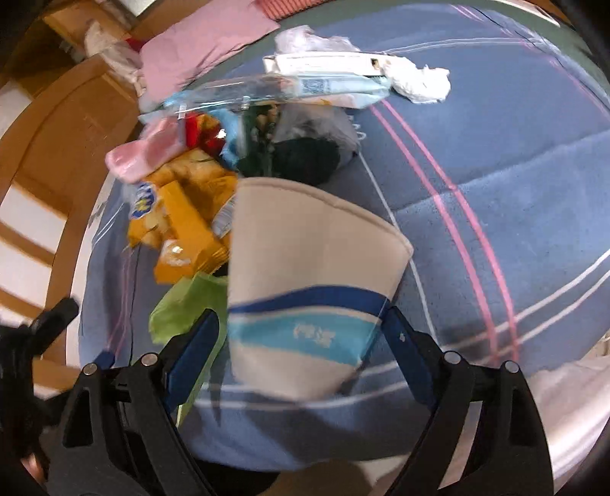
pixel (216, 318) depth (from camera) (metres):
0.103
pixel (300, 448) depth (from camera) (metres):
0.098
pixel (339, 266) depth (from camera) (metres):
0.083
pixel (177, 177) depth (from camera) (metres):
0.149
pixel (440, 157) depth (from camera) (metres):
0.127
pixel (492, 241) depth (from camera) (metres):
0.096
